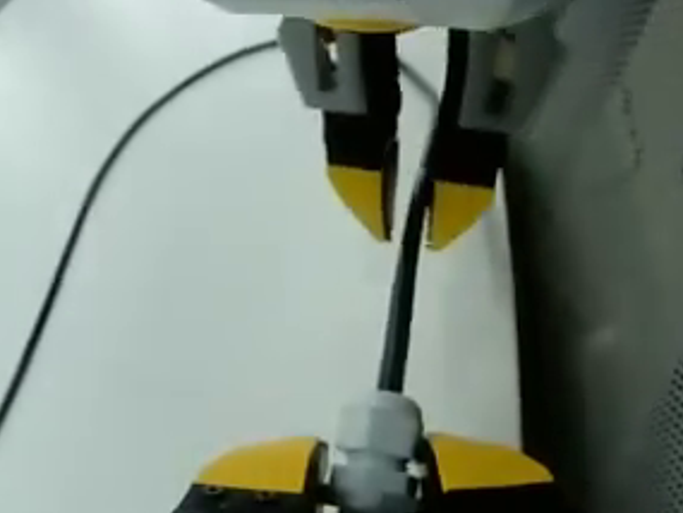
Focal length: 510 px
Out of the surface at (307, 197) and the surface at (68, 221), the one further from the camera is the surface at (68, 221).
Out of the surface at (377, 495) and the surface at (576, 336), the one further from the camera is the surface at (576, 336).
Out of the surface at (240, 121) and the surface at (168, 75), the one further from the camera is the surface at (168, 75).
